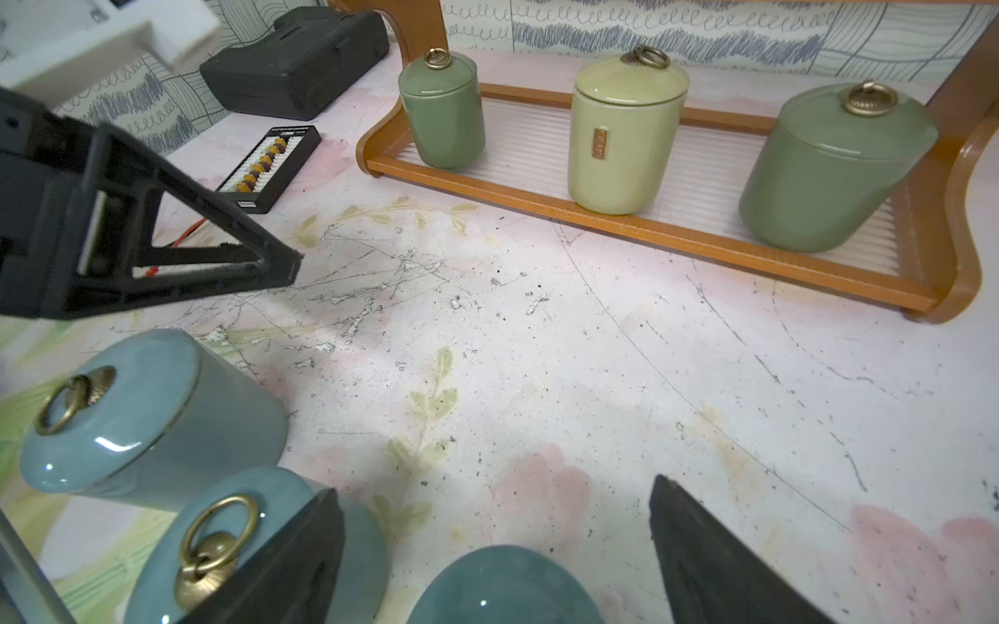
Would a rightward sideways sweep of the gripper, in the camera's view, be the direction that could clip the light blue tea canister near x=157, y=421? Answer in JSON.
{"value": "no"}
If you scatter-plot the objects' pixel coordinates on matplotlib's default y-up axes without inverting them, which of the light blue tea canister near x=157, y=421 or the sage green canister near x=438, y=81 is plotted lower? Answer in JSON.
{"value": "the sage green canister"}
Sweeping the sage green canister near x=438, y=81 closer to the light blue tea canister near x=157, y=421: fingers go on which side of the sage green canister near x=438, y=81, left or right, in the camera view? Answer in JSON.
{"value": "right"}
